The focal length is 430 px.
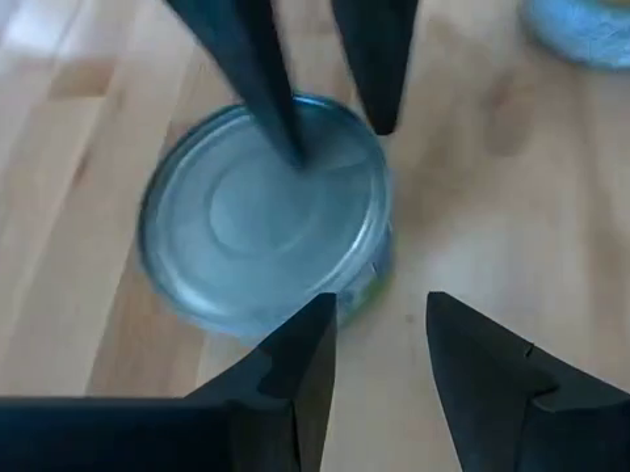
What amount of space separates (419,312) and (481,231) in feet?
0.122

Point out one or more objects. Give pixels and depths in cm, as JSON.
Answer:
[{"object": "tin", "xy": [253, 224], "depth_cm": 14.0}]

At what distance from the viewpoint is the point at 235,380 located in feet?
0.206

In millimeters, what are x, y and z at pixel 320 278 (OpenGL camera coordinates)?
(2, -13, -128)

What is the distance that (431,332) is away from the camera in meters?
0.098

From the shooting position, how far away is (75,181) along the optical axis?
0.209 meters

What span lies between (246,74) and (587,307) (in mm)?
129

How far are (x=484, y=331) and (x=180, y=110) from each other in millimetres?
182

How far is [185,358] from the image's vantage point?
15.9 centimetres

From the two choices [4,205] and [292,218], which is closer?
[292,218]

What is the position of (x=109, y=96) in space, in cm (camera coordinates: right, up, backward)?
(-10.6, 7.2, -22.8)

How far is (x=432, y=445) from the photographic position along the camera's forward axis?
0.127 m

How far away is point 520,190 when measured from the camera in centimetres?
15.1

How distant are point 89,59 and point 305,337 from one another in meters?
0.238

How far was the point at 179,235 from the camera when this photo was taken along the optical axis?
14.4 centimetres

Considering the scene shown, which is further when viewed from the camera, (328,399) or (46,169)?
(46,169)

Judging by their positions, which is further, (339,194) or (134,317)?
(134,317)

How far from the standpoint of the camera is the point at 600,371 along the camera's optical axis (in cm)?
12.2
